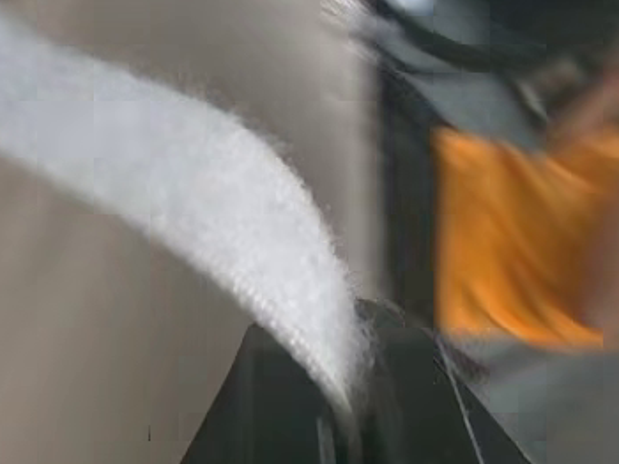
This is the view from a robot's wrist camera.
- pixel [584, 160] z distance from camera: 1001 millimeters
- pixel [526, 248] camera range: 981 millimeters
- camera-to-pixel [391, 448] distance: 63 millimeters
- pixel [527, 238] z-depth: 982 millimeters
